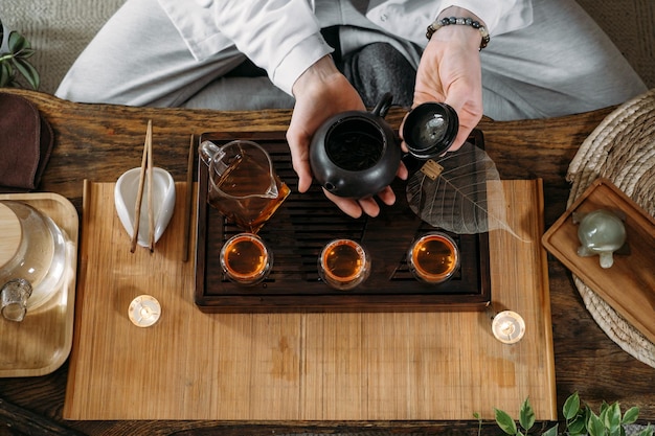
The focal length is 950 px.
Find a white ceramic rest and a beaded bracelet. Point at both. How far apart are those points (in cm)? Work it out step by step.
White ceramic rest: pixel (158, 202), depth ≈ 109.7 cm
Beaded bracelet: pixel (459, 21), depth ≈ 115.8 cm
Gap across the image ≈ 42.1 cm
Depth gap = 115.8 - 109.7 = 6.1 cm
Total distance = √(gap across the image² + depth gap²) = √(42.1² + 6.1²) = 42.5 cm
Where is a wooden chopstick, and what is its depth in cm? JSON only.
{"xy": [140, 187], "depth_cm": 106.1}
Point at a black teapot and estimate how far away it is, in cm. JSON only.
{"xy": [356, 152], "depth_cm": 102.7}
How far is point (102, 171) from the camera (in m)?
1.152
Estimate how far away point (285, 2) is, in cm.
115.9
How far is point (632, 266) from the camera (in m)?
1.102
